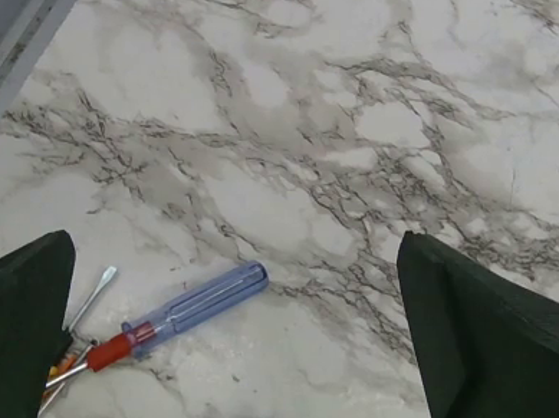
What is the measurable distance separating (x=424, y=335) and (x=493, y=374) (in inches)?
1.60

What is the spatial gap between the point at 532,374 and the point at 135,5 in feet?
1.392

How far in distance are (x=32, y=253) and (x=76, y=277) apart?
0.822ft

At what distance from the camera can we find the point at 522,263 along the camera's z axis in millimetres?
415

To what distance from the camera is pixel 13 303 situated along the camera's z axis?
114 mm

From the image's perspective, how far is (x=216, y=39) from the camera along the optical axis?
43.6cm

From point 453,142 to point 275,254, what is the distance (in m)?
0.169

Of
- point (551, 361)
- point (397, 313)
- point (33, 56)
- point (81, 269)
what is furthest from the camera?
point (33, 56)

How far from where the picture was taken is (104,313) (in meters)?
0.359

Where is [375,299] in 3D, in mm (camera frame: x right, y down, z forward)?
(65, 61, 390)

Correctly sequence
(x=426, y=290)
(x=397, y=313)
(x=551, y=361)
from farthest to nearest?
(x=397, y=313) → (x=426, y=290) → (x=551, y=361)

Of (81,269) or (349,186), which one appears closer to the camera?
(81,269)

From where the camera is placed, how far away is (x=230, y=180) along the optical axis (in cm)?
40.0

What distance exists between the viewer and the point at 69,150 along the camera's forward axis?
0.389 m

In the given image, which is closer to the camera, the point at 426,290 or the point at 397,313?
the point at 426,290

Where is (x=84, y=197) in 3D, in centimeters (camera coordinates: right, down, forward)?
(-13.3, -0.8, 38.0)

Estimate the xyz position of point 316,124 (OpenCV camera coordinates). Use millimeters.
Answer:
(28, -64, 425)

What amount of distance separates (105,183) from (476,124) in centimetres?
28.8

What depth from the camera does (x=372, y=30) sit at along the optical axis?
46.1cm

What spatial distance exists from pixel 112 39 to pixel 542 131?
34.9 cm

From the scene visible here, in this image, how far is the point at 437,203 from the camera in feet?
1.378

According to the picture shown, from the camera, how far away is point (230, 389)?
35.7cm

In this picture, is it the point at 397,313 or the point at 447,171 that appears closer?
the point at 397,313
